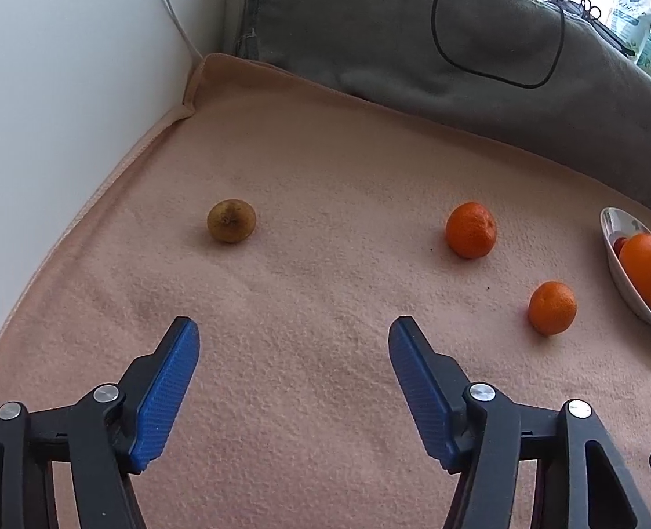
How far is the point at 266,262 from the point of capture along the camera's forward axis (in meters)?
0.21

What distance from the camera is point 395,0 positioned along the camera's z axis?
27.7cm

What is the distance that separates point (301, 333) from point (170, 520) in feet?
0.38

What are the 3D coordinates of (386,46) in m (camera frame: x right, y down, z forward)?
(0.068, -0.223, 0.317)

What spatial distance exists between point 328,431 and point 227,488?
53 mm

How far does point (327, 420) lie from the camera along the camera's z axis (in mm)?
157

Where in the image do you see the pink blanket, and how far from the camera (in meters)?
(302, 424), 0.153 meters

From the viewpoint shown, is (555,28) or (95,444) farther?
(555,28)

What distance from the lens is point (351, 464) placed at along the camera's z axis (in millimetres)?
144

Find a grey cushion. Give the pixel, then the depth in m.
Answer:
(417, 36), 0.298 m

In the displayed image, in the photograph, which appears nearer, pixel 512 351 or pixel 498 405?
pixel 498 405

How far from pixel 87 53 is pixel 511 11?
36.9 centimetres

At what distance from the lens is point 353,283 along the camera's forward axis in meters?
0.21

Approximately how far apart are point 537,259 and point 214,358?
0.27m

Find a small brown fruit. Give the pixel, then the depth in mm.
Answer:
(232,220), 203 mm

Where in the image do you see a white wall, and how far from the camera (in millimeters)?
(12, 77), 94 millimeters

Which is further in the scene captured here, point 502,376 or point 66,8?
point 502,376

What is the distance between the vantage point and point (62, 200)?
0.17m

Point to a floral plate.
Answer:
(617, 277)

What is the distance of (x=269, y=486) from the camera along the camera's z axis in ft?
0.43

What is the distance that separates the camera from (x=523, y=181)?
348 mm

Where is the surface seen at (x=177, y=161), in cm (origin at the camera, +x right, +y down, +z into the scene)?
(-11.4, -7.8, 25.0)
